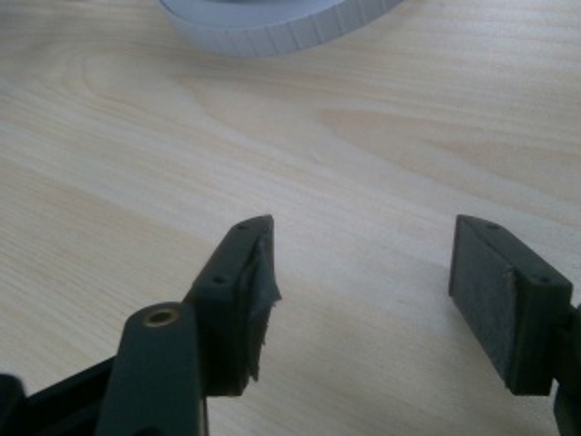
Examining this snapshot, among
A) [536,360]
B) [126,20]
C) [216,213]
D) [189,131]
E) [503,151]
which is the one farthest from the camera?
[126,20]

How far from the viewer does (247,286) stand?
0.077m

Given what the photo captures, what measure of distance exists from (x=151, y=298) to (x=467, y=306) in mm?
115

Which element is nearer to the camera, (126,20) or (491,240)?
(491,240)

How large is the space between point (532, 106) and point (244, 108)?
11.6cm

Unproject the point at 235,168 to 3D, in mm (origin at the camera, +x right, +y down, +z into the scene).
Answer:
(-22, -21, 166)

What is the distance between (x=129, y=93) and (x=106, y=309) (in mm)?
110

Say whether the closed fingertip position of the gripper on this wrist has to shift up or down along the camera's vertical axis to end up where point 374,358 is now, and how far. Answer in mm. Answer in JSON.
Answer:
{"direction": "down", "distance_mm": 37}

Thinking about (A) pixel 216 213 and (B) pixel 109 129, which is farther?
(B) pixel 109 129

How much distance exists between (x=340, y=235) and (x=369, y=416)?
58 millimetres

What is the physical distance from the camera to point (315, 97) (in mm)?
167

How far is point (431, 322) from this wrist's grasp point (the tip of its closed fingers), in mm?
35

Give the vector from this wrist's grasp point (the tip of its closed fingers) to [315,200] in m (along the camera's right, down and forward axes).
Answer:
(-0.010, -0.013, 0.037)

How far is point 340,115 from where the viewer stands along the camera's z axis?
6.24 inches

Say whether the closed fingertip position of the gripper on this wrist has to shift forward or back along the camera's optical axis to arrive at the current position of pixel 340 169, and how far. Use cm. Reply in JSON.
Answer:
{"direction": "forward", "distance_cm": 3.8}

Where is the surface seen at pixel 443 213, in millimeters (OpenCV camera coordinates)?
(52, -2, 129)

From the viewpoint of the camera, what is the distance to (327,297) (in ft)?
0.432

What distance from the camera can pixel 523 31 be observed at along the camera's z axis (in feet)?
0.474

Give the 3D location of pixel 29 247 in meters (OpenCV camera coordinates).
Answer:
(-0.116, 0.013, 0.188)

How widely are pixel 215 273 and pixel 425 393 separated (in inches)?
3.00

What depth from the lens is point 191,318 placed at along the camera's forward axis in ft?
0.213

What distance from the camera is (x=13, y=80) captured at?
24.9 cm

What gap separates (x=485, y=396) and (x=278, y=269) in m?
0.076

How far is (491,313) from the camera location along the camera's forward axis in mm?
78

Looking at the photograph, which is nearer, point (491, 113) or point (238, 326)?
point (238, 326)

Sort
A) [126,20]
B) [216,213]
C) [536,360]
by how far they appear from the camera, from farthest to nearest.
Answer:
1. [126,20]
2. [216,213]
3. [536,360]

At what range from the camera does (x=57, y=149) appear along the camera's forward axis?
0.210 meters
